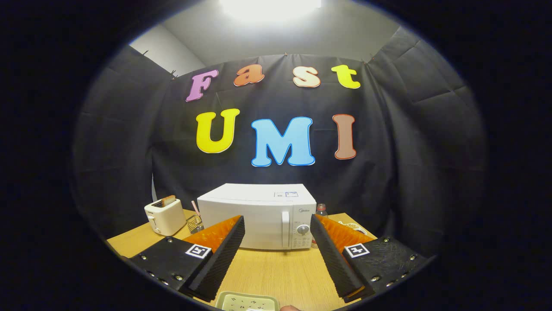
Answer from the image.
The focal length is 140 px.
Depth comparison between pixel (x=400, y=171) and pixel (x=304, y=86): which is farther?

Looks like pixel (x=304, y=86).

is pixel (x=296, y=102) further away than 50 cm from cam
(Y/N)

Y

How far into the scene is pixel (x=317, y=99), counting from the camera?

I'd say 75.1 cm.

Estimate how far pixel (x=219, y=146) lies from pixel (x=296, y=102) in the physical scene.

Close to 54.6 cm.

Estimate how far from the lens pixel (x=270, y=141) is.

Looks like 76.8 cm.

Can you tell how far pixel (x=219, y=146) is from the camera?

Roughly 79.1 cm.

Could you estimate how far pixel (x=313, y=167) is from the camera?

I'd estimate 75.0 cm.

